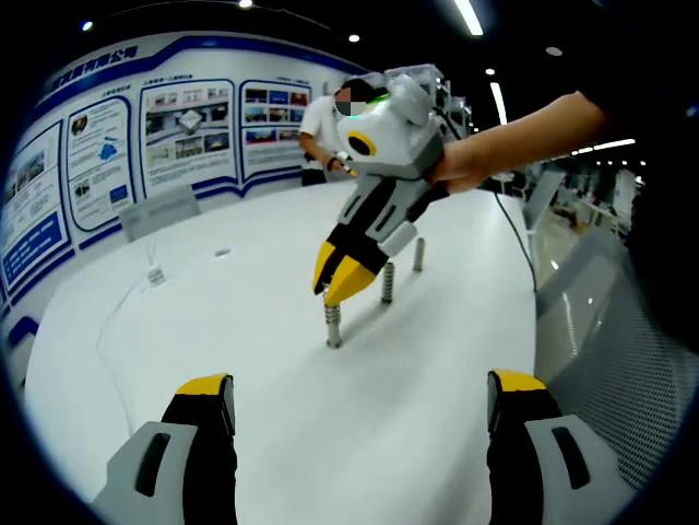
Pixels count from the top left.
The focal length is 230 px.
1. For point (202, 104) and point (235, 311), whose distance to the camera is larger?
point (202, 104)
2. Which is the far one, point (409, 79) or point (238, 387)?
point (238, 387)
3. Point (460, 422): more than 300 mm from the lens or not?
no
4. Checking: how far is point (216, 182) from my camera right now?
about 1808 mm
5. What's the length of the vector from point (235, 311) to point (409, 79)?
about 337 mm
6. From where this photo was taken, how far away is point (201, 100)?
about 1311 mm
7. Find the distance between point (460, 422) and point (202, 104).
about 2486 mm
